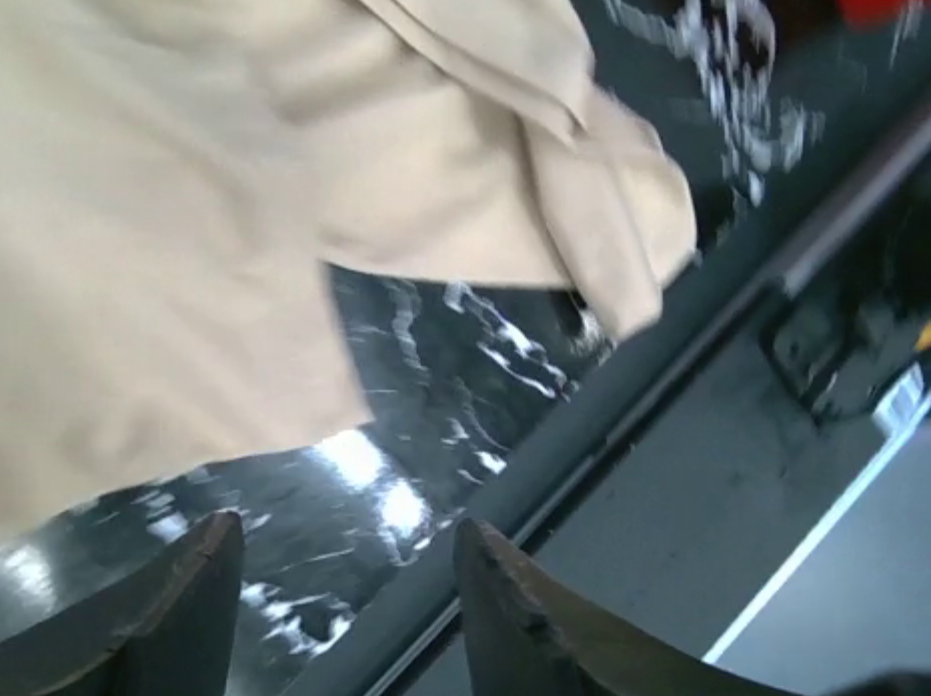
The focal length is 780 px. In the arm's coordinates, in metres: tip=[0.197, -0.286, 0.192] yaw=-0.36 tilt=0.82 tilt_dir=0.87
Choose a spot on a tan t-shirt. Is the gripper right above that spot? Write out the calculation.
Tan t-shirt: pixel (15, 251)
Spot straight below the gripper: (209, 441)
Error right in the image ≈ -0.067 m
Error up in the image ≈ 0.068 m
Image right, in the arm's axes = (cos(yaw), sin(yaw)) = (cos(-0.36), sin(-0.36)) = (0.936, -0.352)
Image up, in the arm's axes = (-sin(yaw), cos(yaw)) = (0.352, 0.936)
Move = error right × image right + error up × image up = -0.067 × (0.936, -0.352) + 0.068 × (0.352, 0.936) = (-0.039, 0.087) m
Target = tip + move = (0.197, -0.286) + (-0.039, 0.087) = (0.158, -0.199) m
Length of the move = √((-0.039)² + 0.087²) = 0.095 m
Lined up (within 0.02 m)? 0.095 ≥ 0.02, so no
